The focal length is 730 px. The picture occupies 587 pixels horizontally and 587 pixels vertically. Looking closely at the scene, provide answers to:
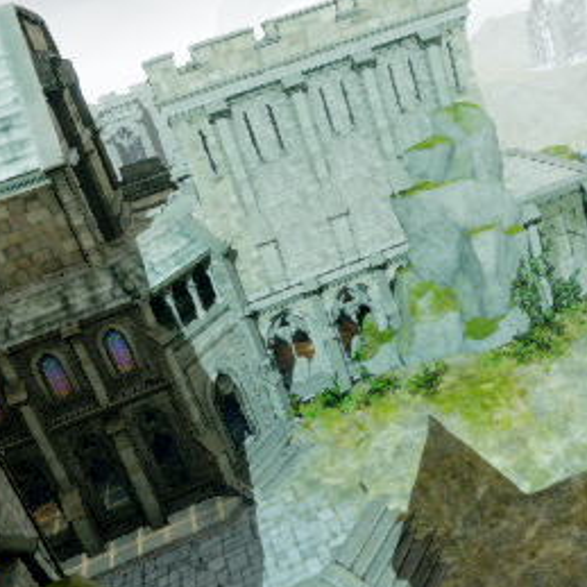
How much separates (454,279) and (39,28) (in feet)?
79.5

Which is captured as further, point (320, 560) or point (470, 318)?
point (470, 318)

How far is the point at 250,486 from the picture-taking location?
1198 inches

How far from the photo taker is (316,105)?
30.8m

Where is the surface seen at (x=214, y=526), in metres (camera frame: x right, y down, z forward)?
(-3.02, 9.06, 29.01)

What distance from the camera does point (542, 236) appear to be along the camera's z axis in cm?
3422

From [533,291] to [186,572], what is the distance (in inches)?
751

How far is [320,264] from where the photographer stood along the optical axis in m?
32.5

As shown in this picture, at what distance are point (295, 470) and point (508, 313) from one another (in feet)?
38.2

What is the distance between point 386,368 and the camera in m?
34.1

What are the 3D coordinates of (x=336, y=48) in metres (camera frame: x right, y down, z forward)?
(1.86, -10.34, 30.01)

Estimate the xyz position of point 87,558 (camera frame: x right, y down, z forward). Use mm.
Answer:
(-8076, 10417, 29694)

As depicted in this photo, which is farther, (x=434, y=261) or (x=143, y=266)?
(x=434, y=261)

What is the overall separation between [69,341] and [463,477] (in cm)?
1555

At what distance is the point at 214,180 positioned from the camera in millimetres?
30745

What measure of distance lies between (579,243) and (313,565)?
20.1 meters

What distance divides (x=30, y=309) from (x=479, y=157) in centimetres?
1953

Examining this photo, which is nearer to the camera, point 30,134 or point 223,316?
point 30,134

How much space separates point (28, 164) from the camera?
2652 cm

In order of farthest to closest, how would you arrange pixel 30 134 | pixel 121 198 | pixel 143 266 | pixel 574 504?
pixel 121 198, pixel 143 266, pixel 30 134, pixel 574 504

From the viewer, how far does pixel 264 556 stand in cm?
2668

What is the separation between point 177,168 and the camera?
45.3m

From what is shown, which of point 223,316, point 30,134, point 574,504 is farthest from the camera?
point 223,316
